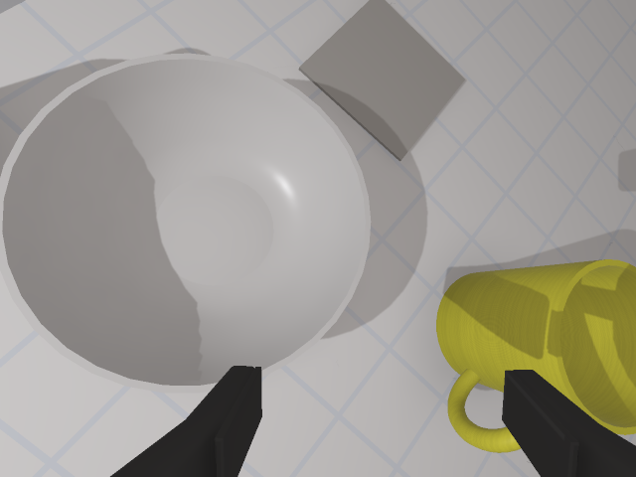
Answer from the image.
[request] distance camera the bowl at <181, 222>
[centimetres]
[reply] 21.0
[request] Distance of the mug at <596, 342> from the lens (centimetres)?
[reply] 19.3
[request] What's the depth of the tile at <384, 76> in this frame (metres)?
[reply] 0.255
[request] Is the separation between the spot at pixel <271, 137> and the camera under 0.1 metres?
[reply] no
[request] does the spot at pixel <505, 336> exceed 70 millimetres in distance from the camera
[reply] yes
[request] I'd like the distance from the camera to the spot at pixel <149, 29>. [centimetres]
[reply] 22.8
